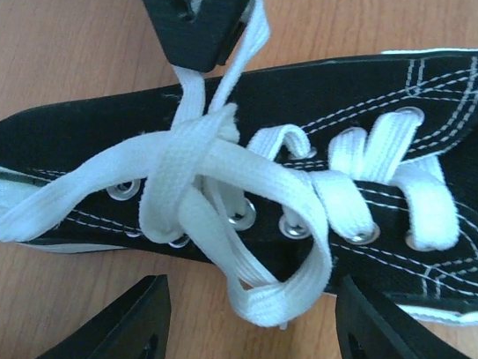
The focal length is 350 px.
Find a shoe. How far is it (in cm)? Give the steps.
Position in the image: (380, 168)
Edges: (254, 3), (254, 323)
Span in the image = 323 - 3 = 320 px
Physical span ≈ 8.7 cm
Depth = focal length * physical span / span in the image = 350 * 8.7 / 320 = 9.5 cm
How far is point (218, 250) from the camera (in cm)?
8.9
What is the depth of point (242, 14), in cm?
9.2
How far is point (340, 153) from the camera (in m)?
0.095
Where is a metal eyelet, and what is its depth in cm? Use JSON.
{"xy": [122, 191], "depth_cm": 9.5}
